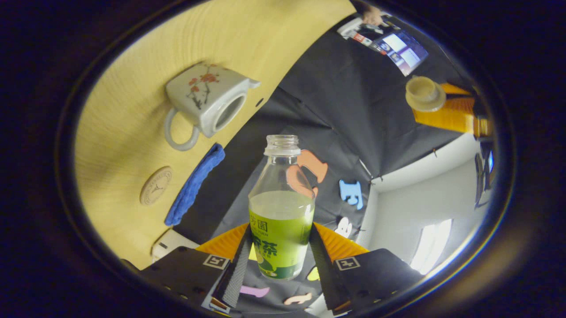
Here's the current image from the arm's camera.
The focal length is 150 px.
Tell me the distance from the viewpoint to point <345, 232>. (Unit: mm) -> 1060 mm
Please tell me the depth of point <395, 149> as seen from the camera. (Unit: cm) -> 102.1 cm
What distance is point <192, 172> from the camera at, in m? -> 0.365 m
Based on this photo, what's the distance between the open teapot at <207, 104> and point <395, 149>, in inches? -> 56.5 in
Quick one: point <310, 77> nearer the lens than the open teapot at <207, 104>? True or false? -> false
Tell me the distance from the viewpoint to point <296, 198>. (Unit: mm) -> 112 mm
